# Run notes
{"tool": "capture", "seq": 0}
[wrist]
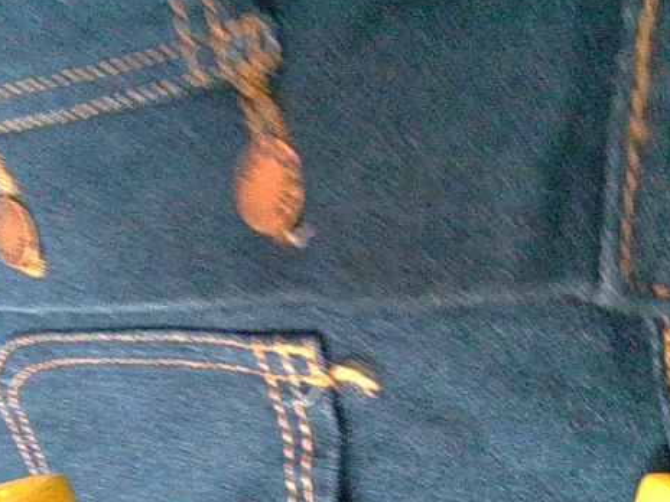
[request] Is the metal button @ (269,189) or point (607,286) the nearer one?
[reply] point (607,286)
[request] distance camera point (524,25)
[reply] 3.3 inches
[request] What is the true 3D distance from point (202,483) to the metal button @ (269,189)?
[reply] 3.4 inches
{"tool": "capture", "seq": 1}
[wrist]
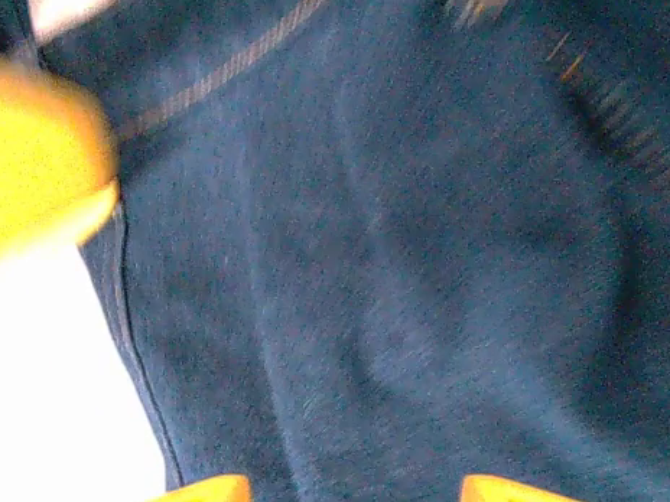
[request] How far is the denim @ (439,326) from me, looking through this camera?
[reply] 5.8 inches
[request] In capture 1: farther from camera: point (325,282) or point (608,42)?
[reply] point (325,282)
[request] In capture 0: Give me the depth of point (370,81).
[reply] 3.7 inches
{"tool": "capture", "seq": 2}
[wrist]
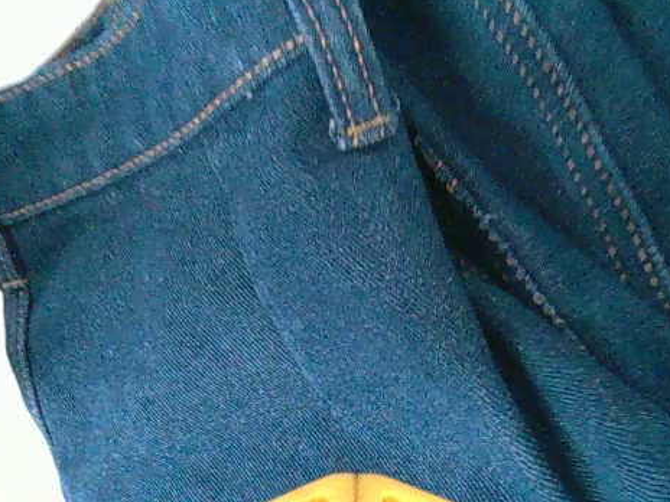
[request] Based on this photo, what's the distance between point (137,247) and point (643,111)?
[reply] 5.8 inches
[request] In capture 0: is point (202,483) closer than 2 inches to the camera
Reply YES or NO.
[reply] NO
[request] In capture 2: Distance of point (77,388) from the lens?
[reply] 7.6 inches
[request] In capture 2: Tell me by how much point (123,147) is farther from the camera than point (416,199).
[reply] 2.0 inches
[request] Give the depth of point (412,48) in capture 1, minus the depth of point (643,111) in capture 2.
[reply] 0.8 inches
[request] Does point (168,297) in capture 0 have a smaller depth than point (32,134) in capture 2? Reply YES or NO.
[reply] YES
